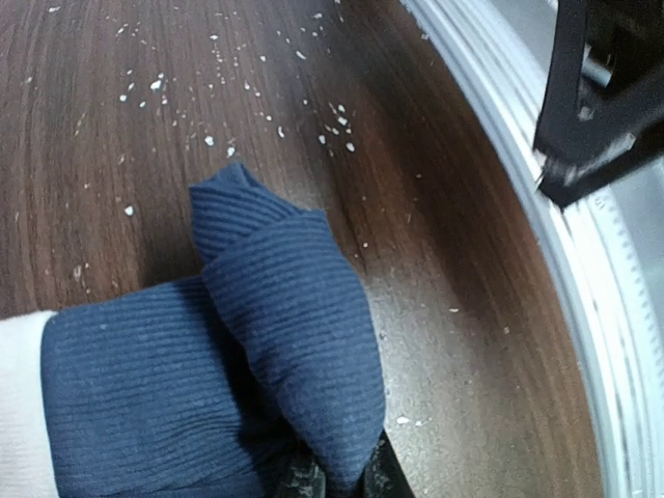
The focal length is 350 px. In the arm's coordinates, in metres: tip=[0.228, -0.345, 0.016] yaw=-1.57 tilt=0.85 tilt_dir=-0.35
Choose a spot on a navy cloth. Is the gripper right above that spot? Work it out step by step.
Navy cloth: at (185, 386)
Where the gripper would land: (326, 433)
Offset right in the image ~ -0.045 m
Offset up in the image ~ 0.014 m
Image right, in the arm's axes = (cos(yaw), sin(yaw)) = (cos(-1.57), sin(-1.57)) = (0.001, -1.000)
Image up, in the arm's axes = (-sin(yaw), cos(yaw)) = (1.000, 0.001)
Move = offset right * image right + offset up * image up = -0.045 * (0.001, -1.000) + 0.014 * (1.000, 0.001) = (0.014, 0.045) m
New position = tip + move = (0.228, -0.345) + (0.014, 0.045) = (0.242, -0.300) m
Length of the move = sqrt(0.014**2 + 0.045**2) = 0.047 m
Lined up (within 0.02 m)? 0.047 >= 0.02, so no
